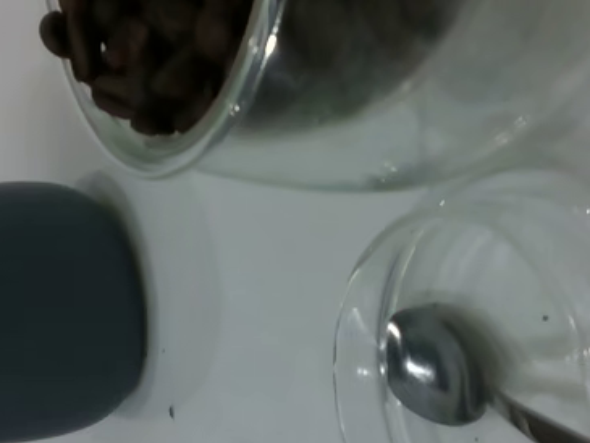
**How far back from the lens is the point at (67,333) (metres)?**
0.328 m

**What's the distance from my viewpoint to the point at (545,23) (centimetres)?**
18.6 cm

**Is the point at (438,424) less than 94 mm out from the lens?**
no

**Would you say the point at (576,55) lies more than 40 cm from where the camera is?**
no

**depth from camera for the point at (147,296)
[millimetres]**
346 mm

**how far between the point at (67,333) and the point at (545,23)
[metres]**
0.201 m

